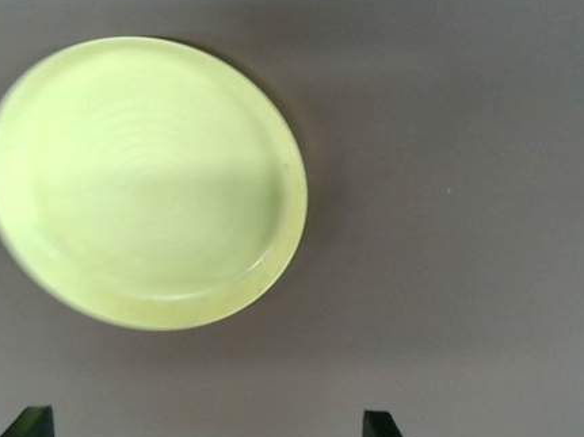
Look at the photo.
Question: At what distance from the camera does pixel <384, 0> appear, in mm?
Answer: 274 mm.

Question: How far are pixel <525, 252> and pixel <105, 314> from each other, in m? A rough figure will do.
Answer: About 0.28 m, straight-line.

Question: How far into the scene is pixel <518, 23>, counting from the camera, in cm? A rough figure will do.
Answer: 28 cm from the camera.

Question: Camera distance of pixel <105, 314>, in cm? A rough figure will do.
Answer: It's roughly 34 cm from the lens.

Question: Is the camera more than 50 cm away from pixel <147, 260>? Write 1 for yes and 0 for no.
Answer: 0

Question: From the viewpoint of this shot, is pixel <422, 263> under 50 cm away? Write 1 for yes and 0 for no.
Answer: 1

